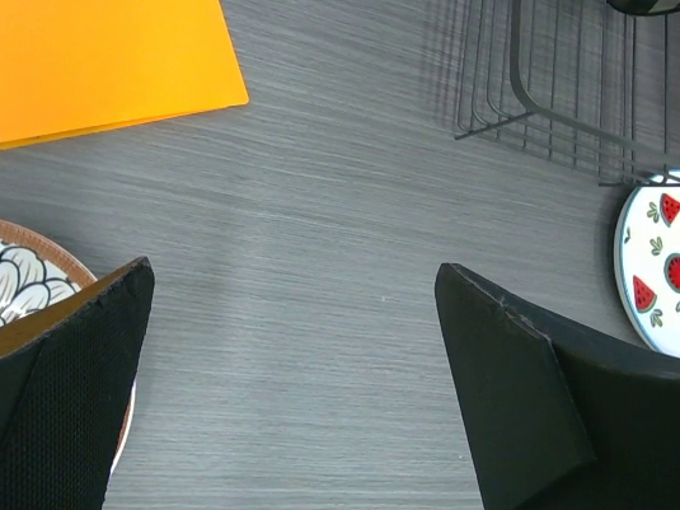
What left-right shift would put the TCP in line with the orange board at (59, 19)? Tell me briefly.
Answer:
About 17.1 cm to the left, I think.
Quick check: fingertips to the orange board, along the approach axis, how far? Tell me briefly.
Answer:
24.5 cm along the approach axis.
